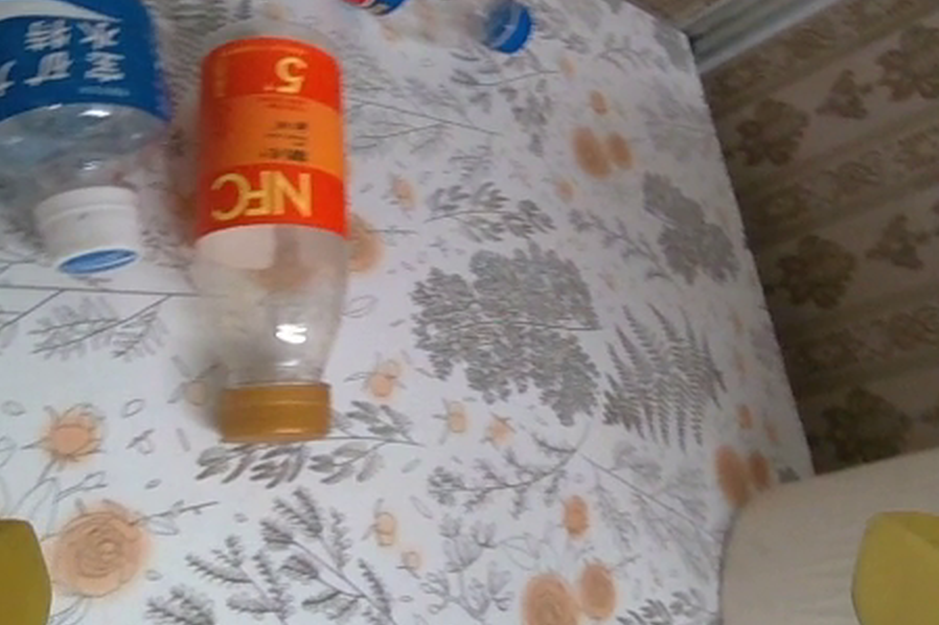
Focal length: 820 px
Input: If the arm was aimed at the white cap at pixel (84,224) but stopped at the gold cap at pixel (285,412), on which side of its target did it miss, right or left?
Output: right
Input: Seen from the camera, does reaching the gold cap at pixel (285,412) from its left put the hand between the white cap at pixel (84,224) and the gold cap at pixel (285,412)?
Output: yes
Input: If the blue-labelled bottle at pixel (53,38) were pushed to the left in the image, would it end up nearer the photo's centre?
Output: no
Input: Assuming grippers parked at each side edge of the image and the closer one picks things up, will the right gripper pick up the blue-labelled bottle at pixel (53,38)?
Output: no
